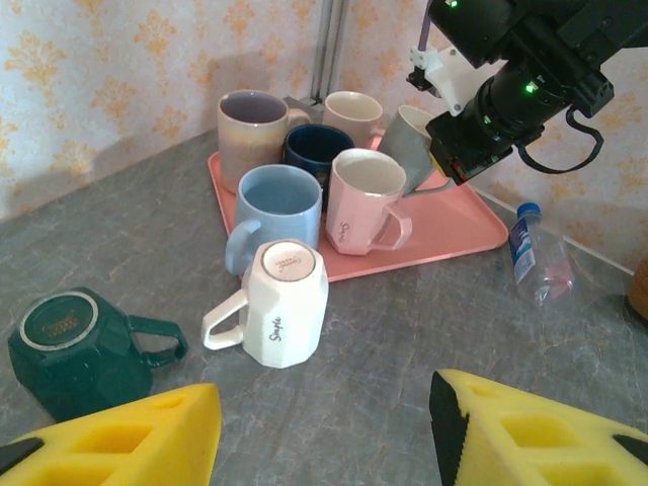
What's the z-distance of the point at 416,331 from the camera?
About 43.7 cm

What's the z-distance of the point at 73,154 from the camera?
About 49.8 cm

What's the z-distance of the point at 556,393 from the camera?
About 40.8 cm

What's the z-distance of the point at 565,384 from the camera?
About 41.7 cm

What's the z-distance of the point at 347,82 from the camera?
About 79.2 cm

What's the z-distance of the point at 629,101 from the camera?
About 52.6 cm

